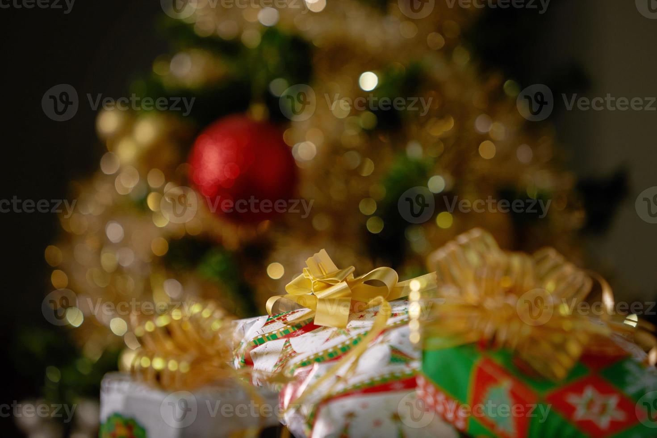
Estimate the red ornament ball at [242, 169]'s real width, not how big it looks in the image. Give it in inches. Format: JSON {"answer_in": 3.1}
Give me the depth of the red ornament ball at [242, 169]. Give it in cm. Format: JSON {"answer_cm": 49.9}
